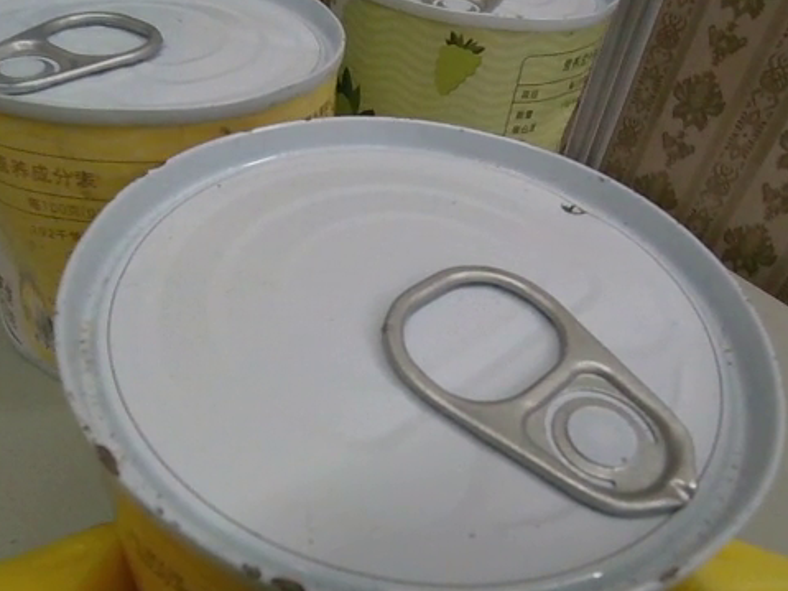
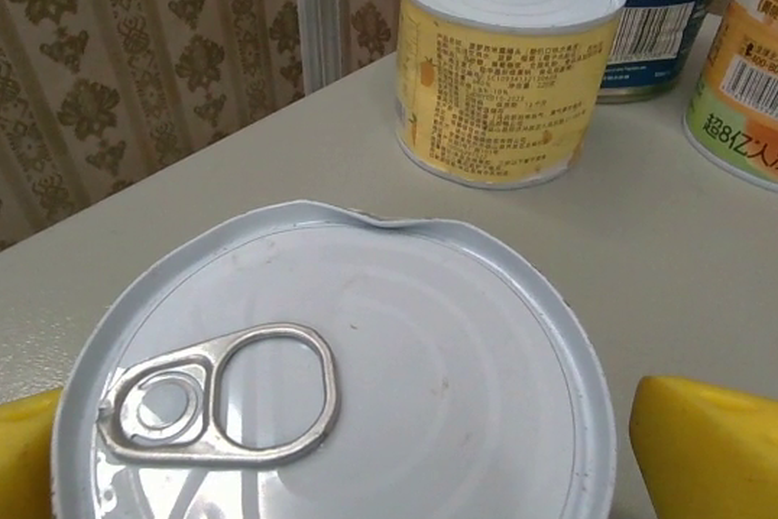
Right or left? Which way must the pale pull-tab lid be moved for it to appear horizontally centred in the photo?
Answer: Right
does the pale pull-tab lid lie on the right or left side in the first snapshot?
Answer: Right
